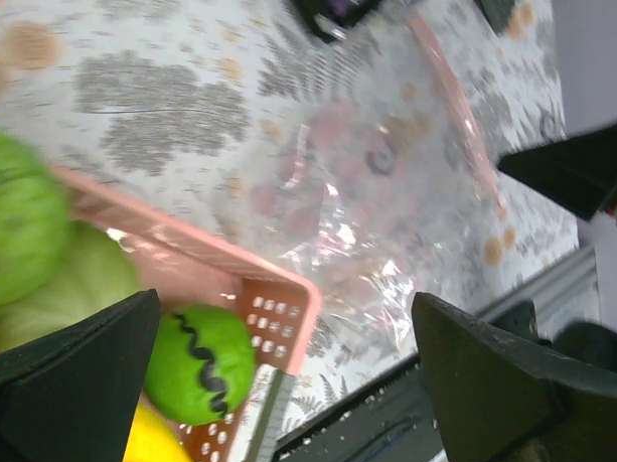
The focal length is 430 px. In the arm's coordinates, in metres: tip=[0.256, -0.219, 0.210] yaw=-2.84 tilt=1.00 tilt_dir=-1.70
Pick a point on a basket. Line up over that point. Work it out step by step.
Basket: pixel (203, 271)
Spot straight below the gripper: (137, 270)
Gap right in the image ≈ 0.052 m
Gap up in the image ≈ -0.002 m
Image right, in the arm's axes = (cos(yaw), sin(yaw)) = (cos(-2.84), sin(-2.84)) = (-0.955, -0.297)
Image up, in the arm's axes = (-sin(yaw), cos(yaw)) = (0.297, -0.955)
Move = gap right × image right + gap up × image up = 0.052 × (-0.955, -0.297) + (-0.002) × (0.297, -0.955) = (-0.050, -0.014) m
Target = tip + move = (0.256, -0.219) + (-0.050, -0.014) = (0.206, -0.233) m
Length of the move = √((-0.050)² + (-0.014)²) = 0.052 m
Lined up already (within 0.02 m)? 0.052 ≥ 0.02, so no
